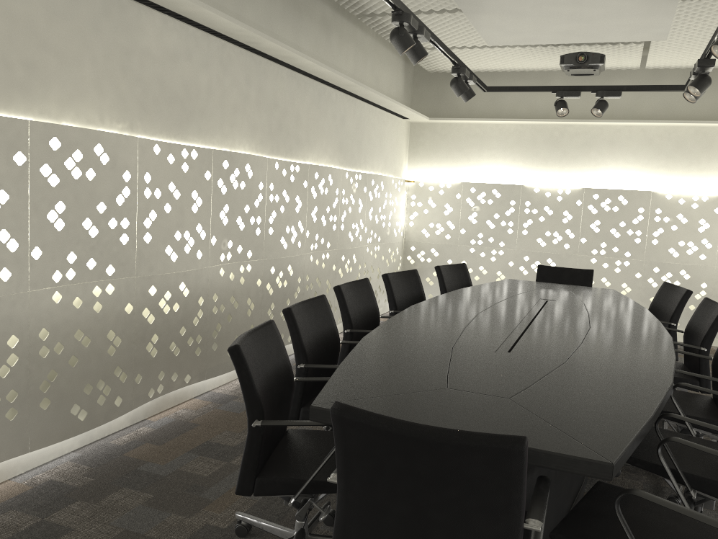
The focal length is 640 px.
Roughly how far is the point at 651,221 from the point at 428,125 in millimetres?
2421

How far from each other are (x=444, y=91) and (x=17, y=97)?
4.99 meters

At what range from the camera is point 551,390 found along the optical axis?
1.91 m

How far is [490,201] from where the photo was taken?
6.65 metres

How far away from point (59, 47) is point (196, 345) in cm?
166

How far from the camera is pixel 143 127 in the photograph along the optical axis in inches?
121

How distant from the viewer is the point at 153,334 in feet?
10.5

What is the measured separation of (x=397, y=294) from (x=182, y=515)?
1876mm

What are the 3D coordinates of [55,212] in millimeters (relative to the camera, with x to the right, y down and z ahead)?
(-1250, -233, 2629)

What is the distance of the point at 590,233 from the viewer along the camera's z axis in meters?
6.18

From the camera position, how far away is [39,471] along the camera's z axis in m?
2.62

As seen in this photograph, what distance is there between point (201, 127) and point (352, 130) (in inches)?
84.7

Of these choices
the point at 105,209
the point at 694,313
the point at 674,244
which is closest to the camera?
the point at 105,209

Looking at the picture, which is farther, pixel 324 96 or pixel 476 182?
pixel 476 182

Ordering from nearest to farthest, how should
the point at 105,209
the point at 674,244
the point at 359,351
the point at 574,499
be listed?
the point at 359,351 < the point at 574,499 < the point at 105,209 < the point at 674,244

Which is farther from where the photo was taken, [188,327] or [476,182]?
[476,182]

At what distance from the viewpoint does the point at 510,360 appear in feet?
7.36

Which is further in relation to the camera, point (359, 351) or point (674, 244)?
point (674, 244)

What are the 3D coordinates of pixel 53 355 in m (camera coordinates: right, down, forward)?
(-1.25, 0.35, 2.62)

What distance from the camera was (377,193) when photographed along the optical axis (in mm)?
5948

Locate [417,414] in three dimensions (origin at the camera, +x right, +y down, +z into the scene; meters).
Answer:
(0.15, 0.37, 1.62)

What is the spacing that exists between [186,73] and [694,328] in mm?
3052

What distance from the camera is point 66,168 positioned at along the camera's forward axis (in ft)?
8.45
